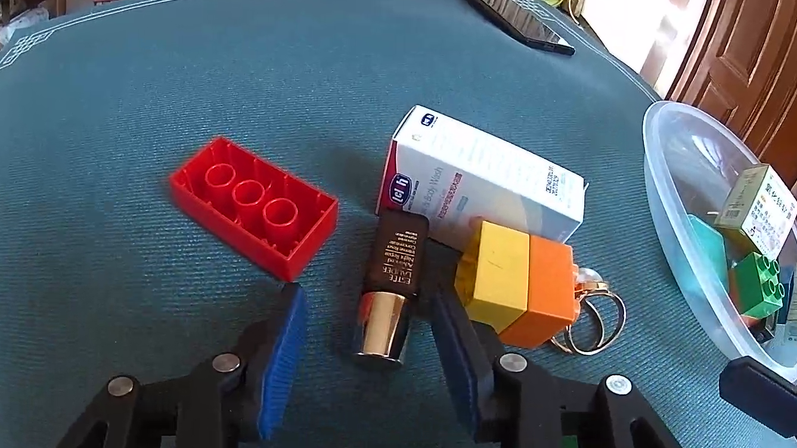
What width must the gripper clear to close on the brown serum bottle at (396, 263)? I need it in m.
0.018
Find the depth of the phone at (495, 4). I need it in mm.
363
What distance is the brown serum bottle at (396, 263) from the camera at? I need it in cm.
12.4
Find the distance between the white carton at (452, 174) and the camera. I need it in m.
0.123
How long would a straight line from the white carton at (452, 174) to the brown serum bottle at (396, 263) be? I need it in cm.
3.6
